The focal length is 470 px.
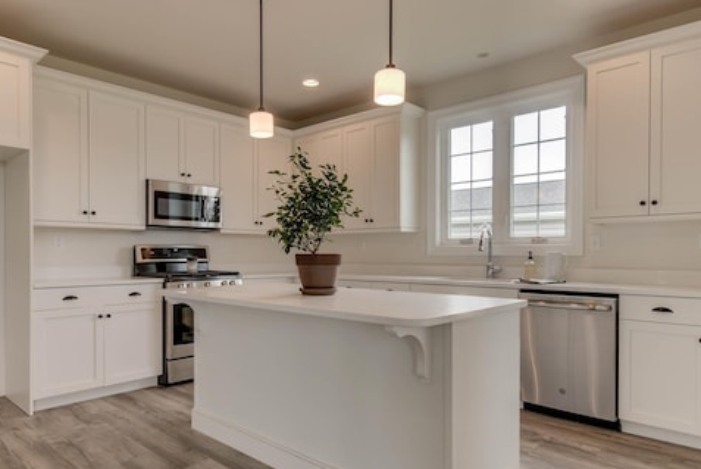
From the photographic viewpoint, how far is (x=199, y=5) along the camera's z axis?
3098 millimetres

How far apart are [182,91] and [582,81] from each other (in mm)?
3613

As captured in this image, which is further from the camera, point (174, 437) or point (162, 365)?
point (162, 365)

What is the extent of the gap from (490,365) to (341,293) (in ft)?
2.75

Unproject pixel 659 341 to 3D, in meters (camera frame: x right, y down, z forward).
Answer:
(1.82, 0.64, 2.85)

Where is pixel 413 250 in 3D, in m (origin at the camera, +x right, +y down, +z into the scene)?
(0.62, 0.16, 4.70)

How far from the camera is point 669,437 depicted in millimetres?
2830

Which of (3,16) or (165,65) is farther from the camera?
(165,65)

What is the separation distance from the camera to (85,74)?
4.08 m

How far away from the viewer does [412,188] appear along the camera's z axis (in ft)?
15.1

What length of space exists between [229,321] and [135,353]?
4.98 feet

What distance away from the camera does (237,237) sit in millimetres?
5166

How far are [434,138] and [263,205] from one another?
189cm

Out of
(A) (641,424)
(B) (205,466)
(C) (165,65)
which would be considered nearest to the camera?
(B) (205,466)

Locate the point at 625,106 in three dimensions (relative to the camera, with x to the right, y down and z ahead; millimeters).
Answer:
(1813, -840, 3258)

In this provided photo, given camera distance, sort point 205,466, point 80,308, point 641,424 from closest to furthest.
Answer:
point 205,466, point 641,424, point 80,308

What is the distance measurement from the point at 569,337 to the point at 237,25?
3.12 meters

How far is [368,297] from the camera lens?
2268mm

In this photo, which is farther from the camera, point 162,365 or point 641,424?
point 162,365

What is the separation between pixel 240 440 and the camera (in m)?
2.58

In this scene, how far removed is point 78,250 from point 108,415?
148cm

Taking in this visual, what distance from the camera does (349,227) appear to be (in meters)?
4.91

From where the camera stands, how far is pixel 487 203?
4267 mm
